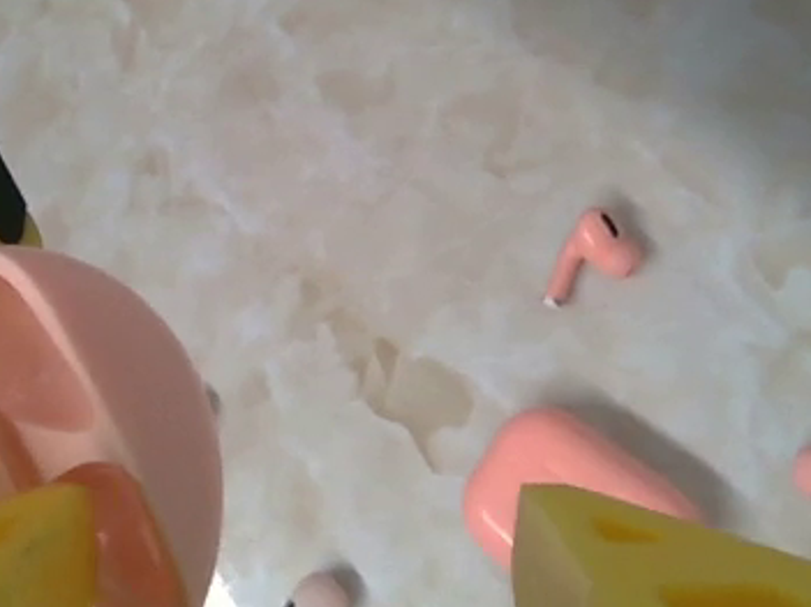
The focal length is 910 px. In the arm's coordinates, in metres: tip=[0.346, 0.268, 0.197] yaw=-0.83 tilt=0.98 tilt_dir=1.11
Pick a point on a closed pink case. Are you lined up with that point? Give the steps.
Closed pink case: pixel (564, 467)
Where the gripper would land if it went straight down: (628, 572)
Error right in the image: about -0.010 m
Error up in the image: about 0.025 m
Image right, in the arm's axes = (cos(yaw), sin(yaw)) = (cos(-0.83), sin(-0.83)) = (0.675, -0.738)
Image up, in the arm's axes = (-sin(yaw), cos(yaw)) = (0.738, 0.675)
Move = error right * image right + error up * image up = -0.010 * (0.675, -0.738) + 0.025 * (0.738, 0.675) = (0.012, 0.024) m
New position = tip + move = (0.346, 0.268) + (0.012, 0.024) = (0.358, 0.292) m
Distance to move = sqrt(0.012^2 + 0.024^2) = 0.027 m
Lined up (within 0.02 m)? 0.027 >= 0.02, so no
